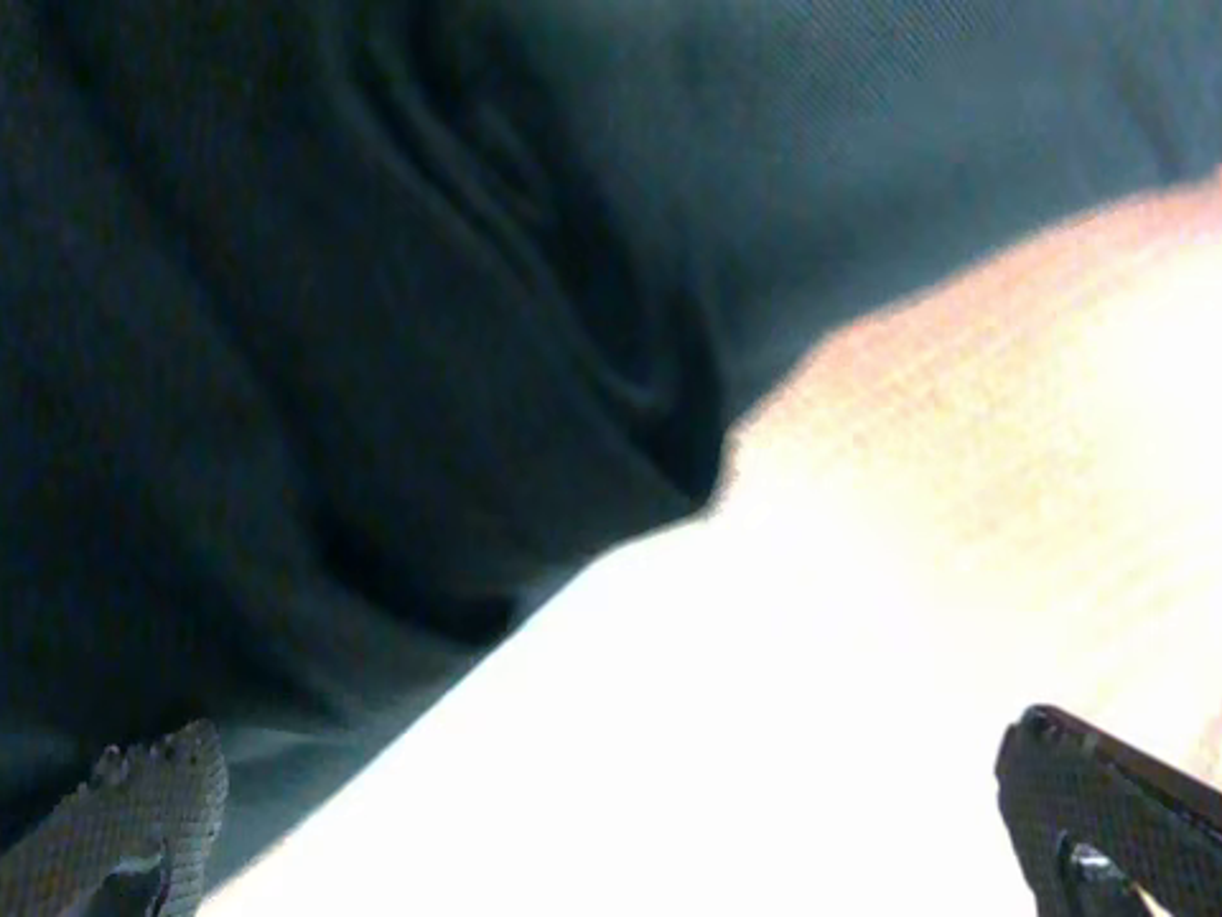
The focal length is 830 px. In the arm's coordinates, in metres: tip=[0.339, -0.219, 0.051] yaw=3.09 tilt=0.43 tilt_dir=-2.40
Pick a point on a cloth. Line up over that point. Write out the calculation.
Cloth: at (311, 294)
Where the gripper would land: (518, 604)
Gap right in the picture ≈ -0.032 m
Gap up in the picture ≈ 0.053 m
Picture right, in the arm's axes = (cos(yaw), sin(yaw)) = (cos(3.09), sin(3.09)) = (-0.999, 0.052)
Picture up, in the arm's axes = (-sin(yaw), cos(yaw)) = (-0.052, -0.999)
Move = gap right × picture right + gap up × picture up = -0.032 × (-0.999, 0.052) + 0.053 × (-0.052, -0.999) = (0.029, -0.055) m
Goal = tip + move = (0.339, -0.219) + (0.029, -0.055) = (0.368, -0.274) m
Length of the move = √(0.029² + (-0.055)²) = 0.062 m
Lined up already (within 0.02 m)? 0.062 ≥ 0.02, so no
